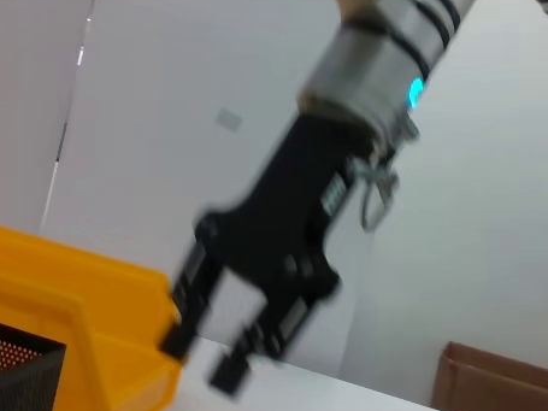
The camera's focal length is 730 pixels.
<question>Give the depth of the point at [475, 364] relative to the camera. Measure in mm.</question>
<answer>2593</answer>
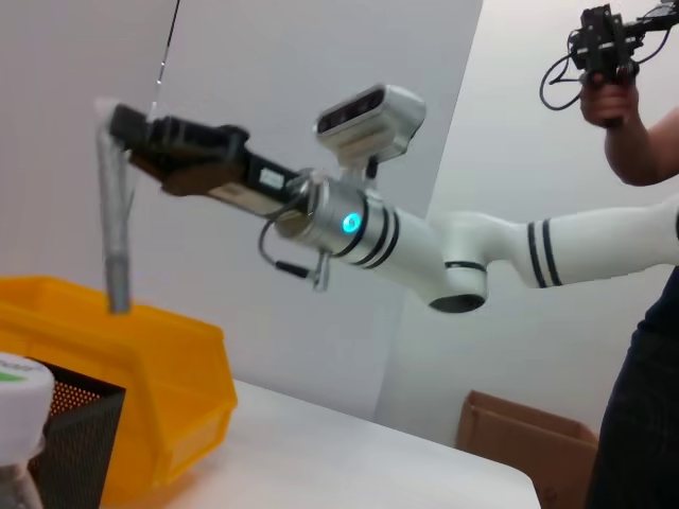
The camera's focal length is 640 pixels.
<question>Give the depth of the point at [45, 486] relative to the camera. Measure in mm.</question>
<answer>331</answer>
